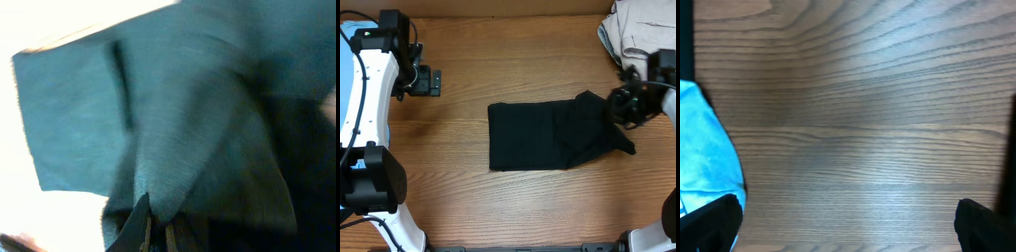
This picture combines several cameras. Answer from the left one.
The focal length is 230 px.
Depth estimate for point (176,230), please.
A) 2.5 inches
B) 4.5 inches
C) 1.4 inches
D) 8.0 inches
A
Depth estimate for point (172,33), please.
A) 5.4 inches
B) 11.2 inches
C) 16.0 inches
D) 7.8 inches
D
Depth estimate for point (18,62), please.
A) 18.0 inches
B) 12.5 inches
B
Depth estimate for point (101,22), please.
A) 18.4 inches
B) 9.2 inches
B
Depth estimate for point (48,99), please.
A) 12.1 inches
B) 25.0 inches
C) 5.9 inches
A
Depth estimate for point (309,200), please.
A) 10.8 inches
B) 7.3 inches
B
